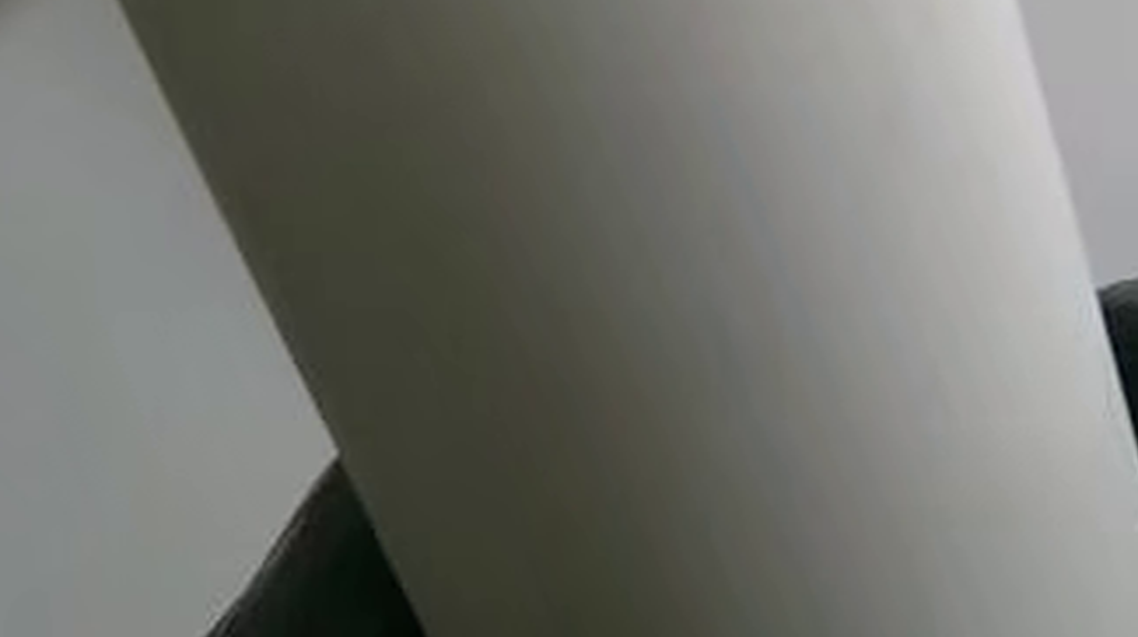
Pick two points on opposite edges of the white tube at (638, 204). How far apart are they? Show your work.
Real size ≈ 3.4 cm
Edges: (301, 366), (1018, 23)
Size in pixels = √((1018 - 301)² + (366 - 23)²) = 795 px
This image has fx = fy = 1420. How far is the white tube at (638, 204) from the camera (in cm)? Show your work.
Distance = focal length × real size / size in pixels = 1420 × 3.4 / 795 = 6.1 cm
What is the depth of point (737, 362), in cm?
5.5
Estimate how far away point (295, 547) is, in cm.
7.0
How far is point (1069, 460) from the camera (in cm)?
6.1
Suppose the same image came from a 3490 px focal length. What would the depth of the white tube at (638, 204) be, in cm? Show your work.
Distance = focal length × real size / size in pixels = 3490 × 3.4 / 795 = 14.9 cm
